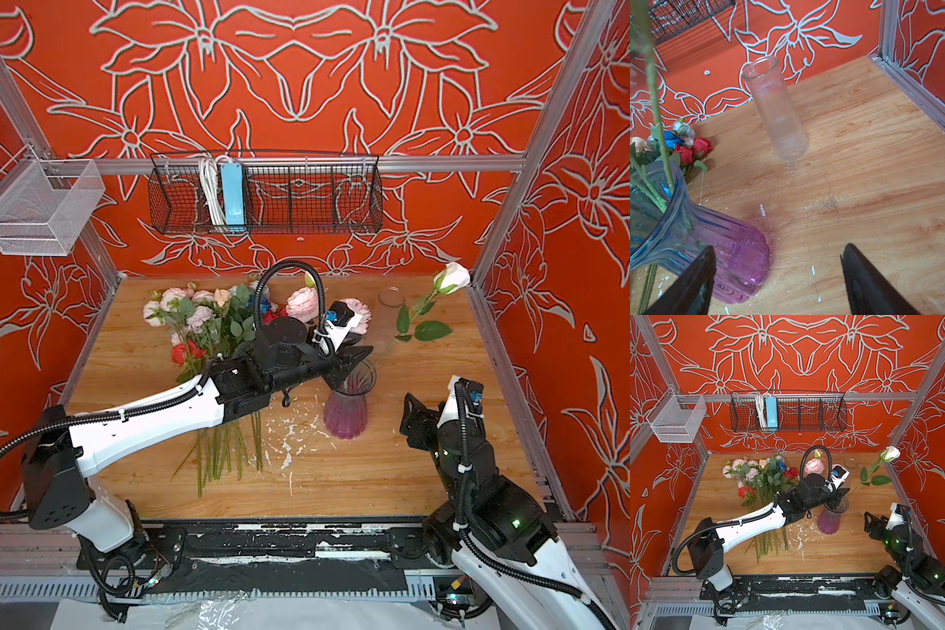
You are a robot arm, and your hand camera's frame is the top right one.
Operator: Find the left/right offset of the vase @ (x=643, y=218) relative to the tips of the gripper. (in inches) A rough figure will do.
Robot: left 6 in
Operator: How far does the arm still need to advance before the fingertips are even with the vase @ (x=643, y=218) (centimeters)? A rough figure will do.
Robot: roughly 8 cm
